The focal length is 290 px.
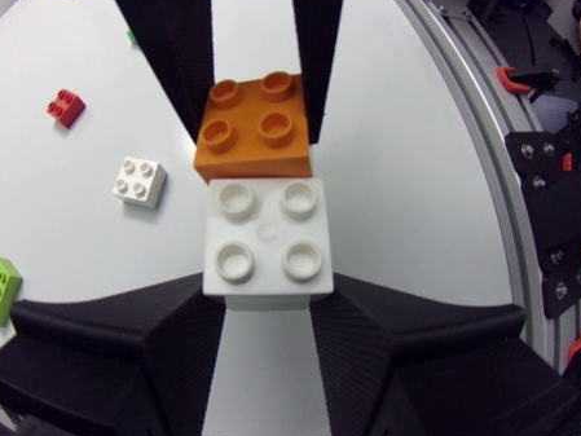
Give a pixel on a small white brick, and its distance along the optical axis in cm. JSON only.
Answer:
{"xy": [141, 183], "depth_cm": 19.1}

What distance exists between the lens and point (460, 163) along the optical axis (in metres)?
0.228

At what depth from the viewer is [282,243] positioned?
0.236 ft

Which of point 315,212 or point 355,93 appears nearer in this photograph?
point 315,212

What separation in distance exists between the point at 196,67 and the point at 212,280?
0.062 meters

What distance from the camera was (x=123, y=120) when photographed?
22.6 cm

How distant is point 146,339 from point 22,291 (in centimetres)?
26.7

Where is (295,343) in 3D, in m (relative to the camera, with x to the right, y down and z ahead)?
(0.005, 0.085, 0.187)

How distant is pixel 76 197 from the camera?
20.5 cm

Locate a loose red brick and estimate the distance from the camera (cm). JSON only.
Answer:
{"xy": [64, 106], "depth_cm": 20.9}

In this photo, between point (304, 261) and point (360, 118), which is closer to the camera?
point (304, 261)

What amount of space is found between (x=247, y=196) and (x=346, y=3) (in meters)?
0.333

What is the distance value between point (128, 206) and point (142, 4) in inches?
7.12

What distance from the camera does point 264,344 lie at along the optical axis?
18.6cm

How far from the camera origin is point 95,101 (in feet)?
0.760

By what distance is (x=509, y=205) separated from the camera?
0.202m

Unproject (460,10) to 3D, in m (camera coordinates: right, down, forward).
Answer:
(0.205, -0.232, 0.235)

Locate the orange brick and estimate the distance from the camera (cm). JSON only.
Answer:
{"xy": [258, 124], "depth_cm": 7.3}

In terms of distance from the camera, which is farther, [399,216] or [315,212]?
[399,216]

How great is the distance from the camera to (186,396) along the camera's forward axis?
2.39 inches
